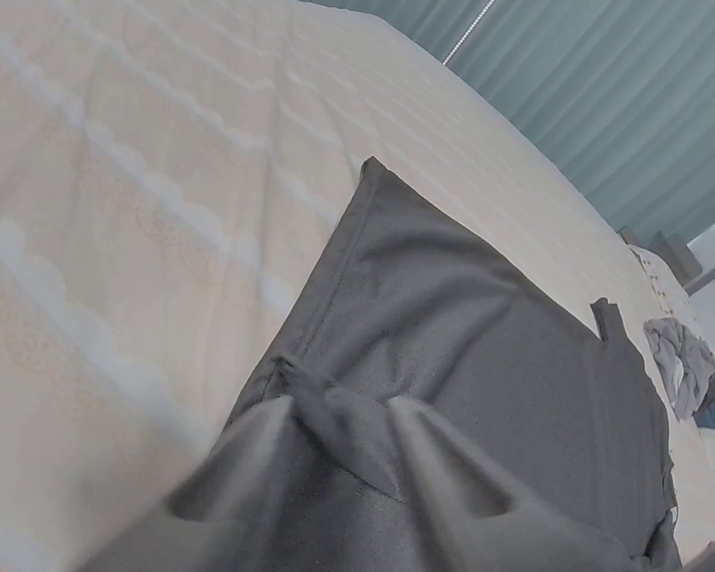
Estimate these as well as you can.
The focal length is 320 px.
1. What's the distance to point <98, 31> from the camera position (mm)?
Around 165 millimetres.
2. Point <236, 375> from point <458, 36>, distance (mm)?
Around 1601 millimetres.
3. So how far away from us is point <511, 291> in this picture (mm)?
Around 293 millimetres.
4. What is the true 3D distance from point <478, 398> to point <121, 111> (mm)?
Around 291 millimetres.
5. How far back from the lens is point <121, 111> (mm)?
Around 150 millimetres.
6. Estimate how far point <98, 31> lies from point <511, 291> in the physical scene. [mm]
Around 442 millimetres.
